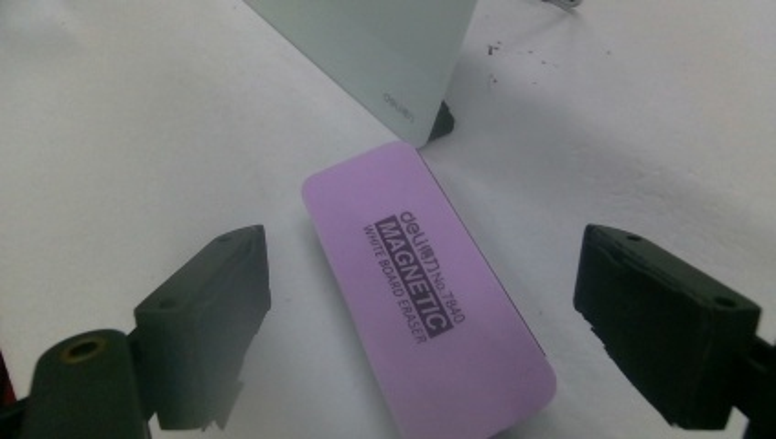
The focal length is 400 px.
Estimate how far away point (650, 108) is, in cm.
19.8
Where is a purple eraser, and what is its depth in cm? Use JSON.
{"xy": [460, 363], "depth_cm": 12.3}
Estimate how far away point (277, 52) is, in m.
0.242
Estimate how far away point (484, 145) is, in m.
0.196
